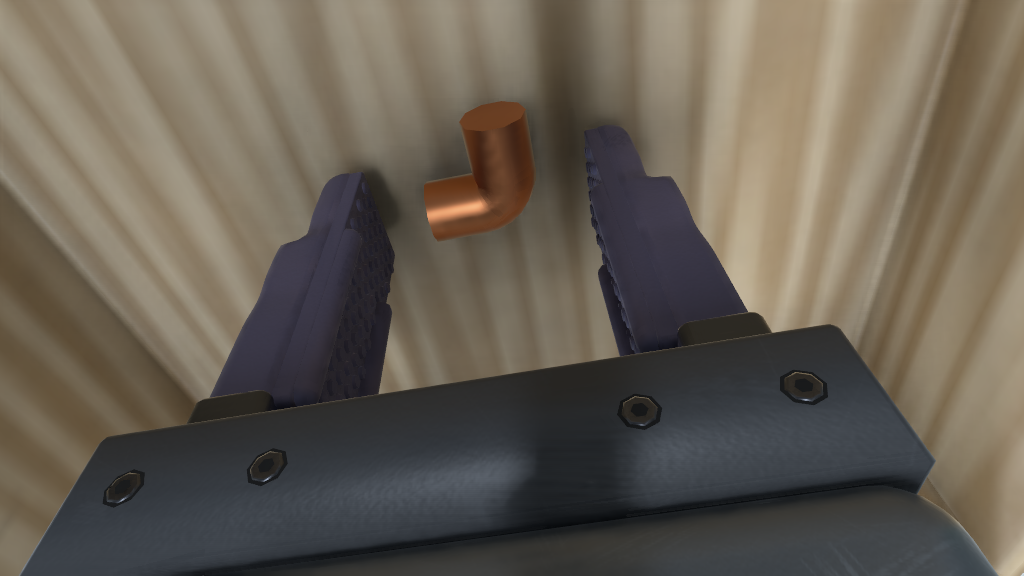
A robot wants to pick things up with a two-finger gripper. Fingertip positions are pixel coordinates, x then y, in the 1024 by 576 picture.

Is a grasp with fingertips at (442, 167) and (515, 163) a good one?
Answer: No

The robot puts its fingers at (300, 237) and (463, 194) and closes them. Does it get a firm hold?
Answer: No

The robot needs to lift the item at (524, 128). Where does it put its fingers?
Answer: [[382, 166], [573, 164]]

